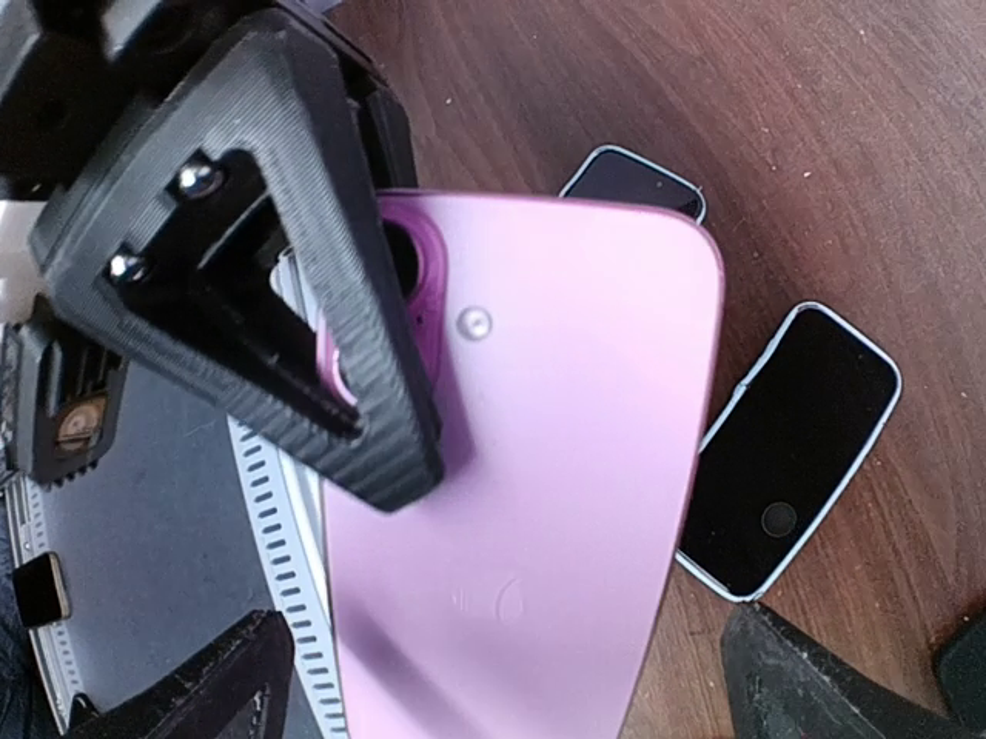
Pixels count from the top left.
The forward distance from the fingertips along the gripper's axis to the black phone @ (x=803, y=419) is 5.5 in.
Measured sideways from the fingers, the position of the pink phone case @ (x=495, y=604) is 0.1 in left.
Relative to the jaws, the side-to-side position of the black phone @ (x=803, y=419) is 5.9 in right.
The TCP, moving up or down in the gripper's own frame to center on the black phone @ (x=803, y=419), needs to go 1.2 in down.
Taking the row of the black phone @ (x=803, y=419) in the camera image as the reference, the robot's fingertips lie below it.
